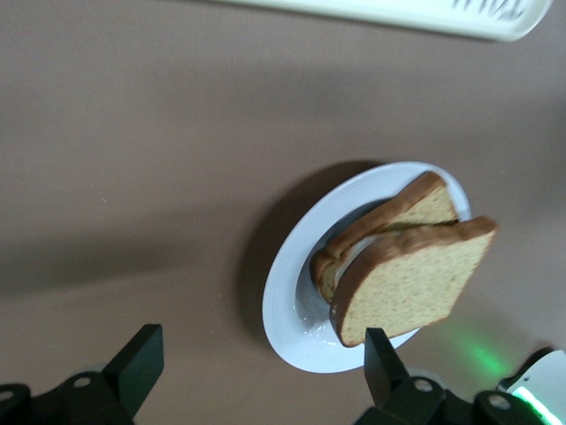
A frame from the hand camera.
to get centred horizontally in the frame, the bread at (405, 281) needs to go left.
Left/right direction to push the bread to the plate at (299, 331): left.
